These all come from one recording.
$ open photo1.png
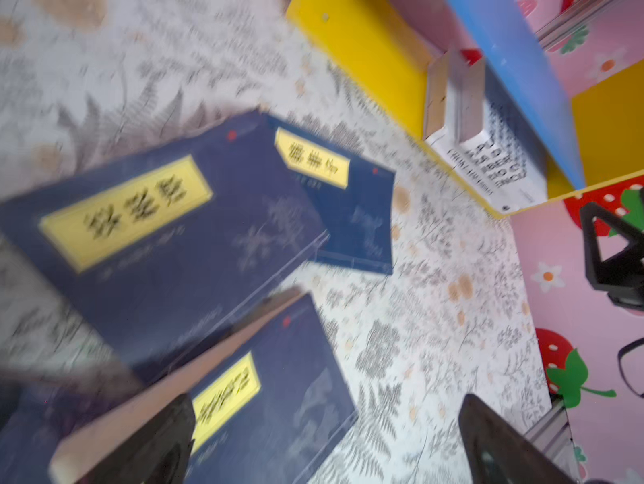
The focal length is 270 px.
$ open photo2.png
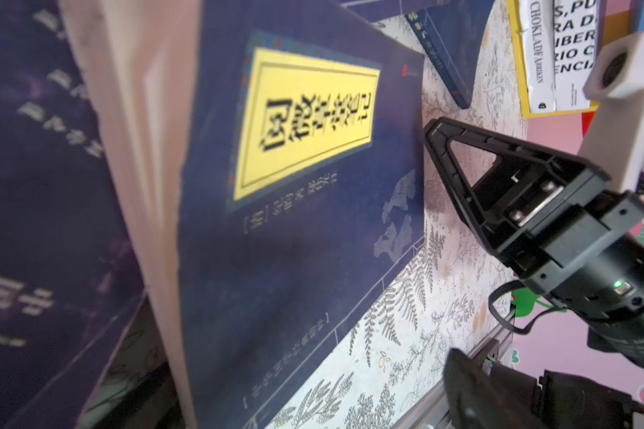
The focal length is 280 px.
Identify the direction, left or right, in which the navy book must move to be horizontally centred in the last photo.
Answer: left
